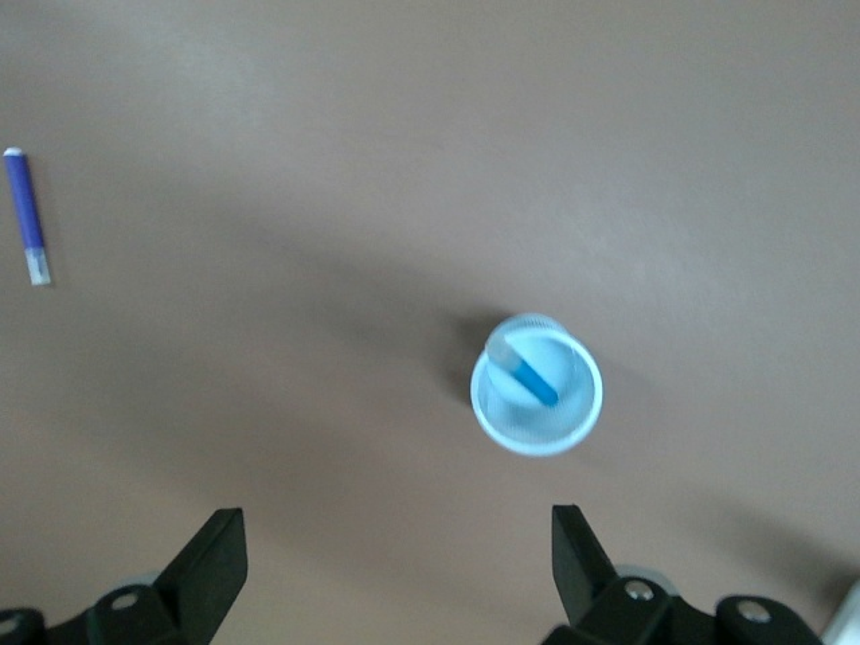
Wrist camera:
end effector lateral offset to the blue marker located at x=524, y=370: right by 0.08 m
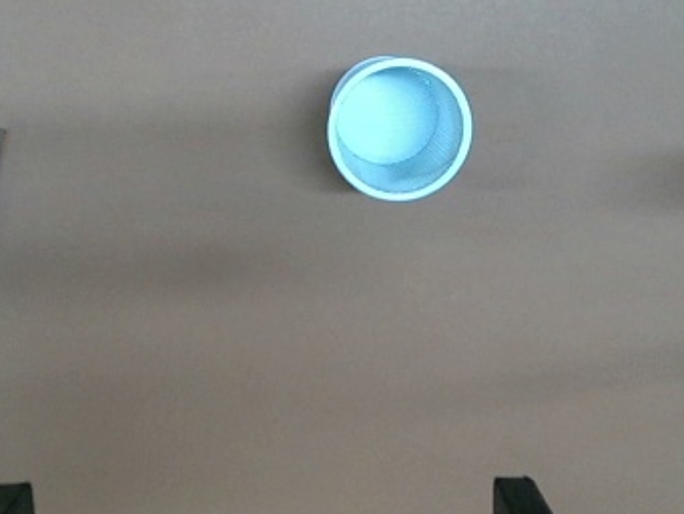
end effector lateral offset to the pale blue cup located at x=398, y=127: right by 0.07 m
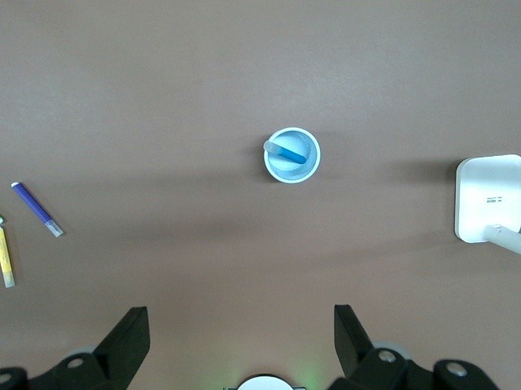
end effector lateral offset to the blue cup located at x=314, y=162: right by 0.10 m
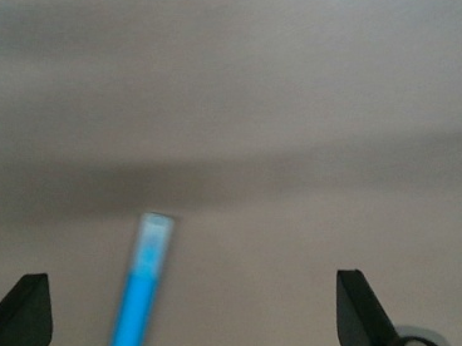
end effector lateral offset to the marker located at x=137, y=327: left by 0.04 m
